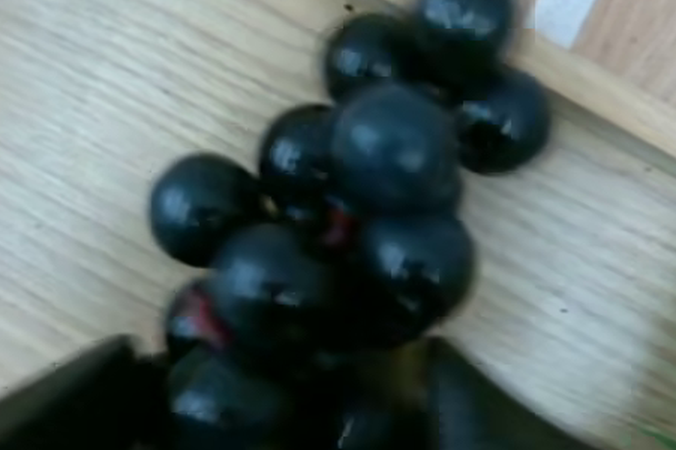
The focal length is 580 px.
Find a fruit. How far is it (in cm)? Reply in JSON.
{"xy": [204, 197], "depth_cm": 9.7}
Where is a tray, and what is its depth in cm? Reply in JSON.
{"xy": [122, 30], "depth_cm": 12.6}
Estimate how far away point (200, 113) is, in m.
0.13
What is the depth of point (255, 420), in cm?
8.8
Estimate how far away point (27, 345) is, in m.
0.13
